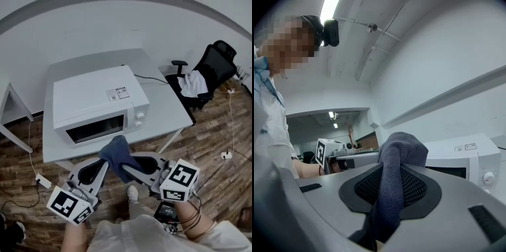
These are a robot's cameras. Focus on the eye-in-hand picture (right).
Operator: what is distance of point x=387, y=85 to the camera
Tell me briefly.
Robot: Somewhere near 1.74 metres.
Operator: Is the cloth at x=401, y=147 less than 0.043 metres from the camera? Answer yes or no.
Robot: no
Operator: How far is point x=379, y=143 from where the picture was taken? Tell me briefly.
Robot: Around 2.42 metres.
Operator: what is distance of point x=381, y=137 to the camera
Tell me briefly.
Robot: Roughly 2.25 metres.
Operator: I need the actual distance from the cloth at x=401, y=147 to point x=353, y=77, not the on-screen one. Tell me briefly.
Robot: They're about 2.98 metres apart.
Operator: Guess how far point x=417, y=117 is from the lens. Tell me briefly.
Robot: 1.29 metres or so.
